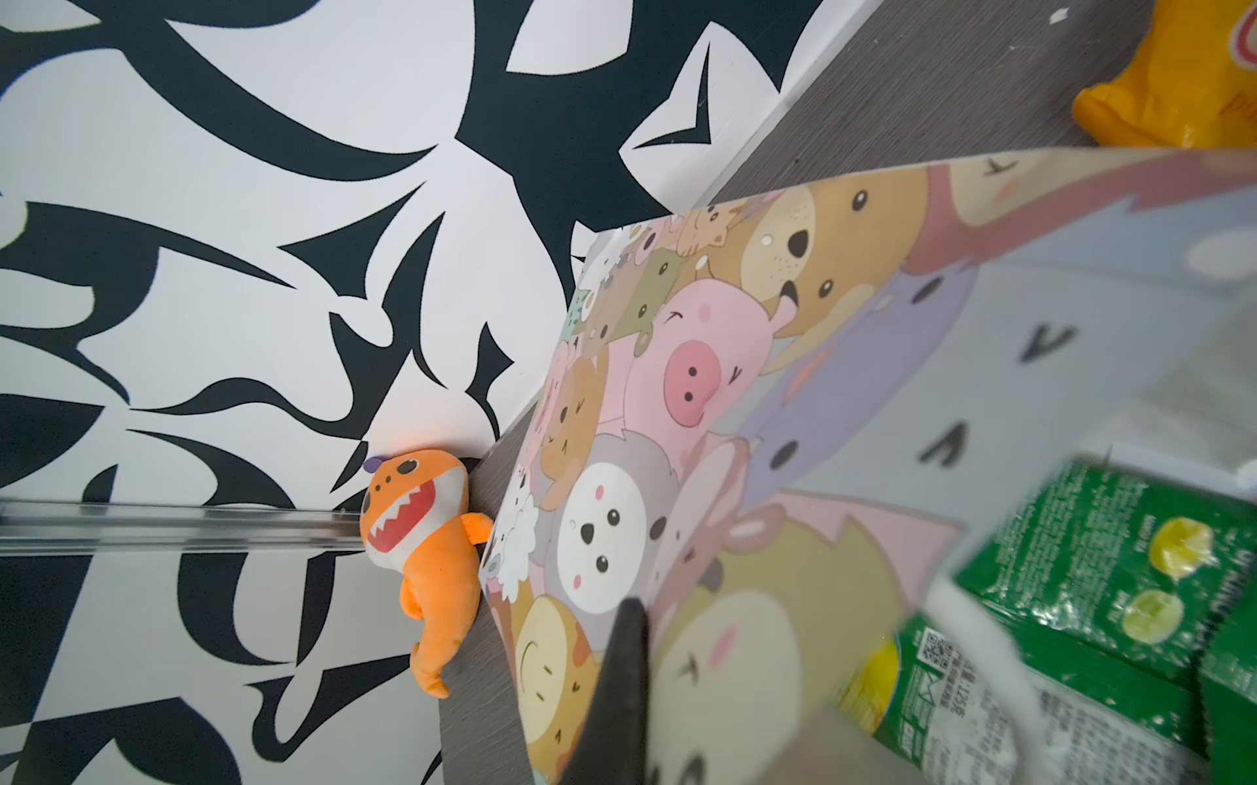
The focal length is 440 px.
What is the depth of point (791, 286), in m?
0.13
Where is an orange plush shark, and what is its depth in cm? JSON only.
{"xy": [421, 530], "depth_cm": 44.9}
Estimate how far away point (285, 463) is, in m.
0.47
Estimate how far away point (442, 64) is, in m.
0.28
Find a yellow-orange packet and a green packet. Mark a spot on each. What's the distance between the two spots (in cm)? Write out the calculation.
Yellow-orange packet: at (1149, 104), depth ~ 17.0 cm
Green packet: at (1119, 562), depth ~ 14.8 cm
Difference across the image ~ 16.2 cm
Depth difference = 17.0 - 14.8 = 2.2 cm
Distance = sqrt(difference across the image**2 + depth difference**2) = sqrt(16.2**2 + 2.2**2) = 16.3 cm
